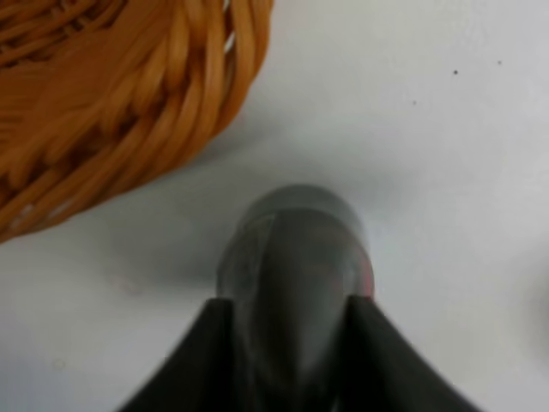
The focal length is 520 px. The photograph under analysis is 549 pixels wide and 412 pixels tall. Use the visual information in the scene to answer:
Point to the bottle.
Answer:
(296, 250)

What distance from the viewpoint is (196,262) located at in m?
0.188

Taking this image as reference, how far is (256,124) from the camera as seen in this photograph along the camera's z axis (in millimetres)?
169

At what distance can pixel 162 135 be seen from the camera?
8.4 centimetres

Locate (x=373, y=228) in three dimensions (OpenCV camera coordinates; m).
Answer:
(0.034, 0.007, 0.176)

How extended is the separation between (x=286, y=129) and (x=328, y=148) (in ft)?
0.050

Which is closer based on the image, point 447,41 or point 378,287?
point 447,41

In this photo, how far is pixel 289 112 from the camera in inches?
6.58

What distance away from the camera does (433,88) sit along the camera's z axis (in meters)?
0.160

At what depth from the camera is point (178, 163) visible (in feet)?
0.291

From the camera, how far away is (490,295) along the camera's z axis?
0.587ft

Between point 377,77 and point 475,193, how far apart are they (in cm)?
4.9

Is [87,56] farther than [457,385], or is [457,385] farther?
[457,385]

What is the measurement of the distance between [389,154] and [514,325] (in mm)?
75

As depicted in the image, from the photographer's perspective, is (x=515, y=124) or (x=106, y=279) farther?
(x=106, y=279)

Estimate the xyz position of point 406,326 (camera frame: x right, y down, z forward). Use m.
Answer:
(0.048, 0.042, 0.186)

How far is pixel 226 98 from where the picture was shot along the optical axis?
0.275ft

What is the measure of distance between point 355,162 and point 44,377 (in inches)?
6.04

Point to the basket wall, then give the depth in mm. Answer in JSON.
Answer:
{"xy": [112, 94], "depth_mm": 85}
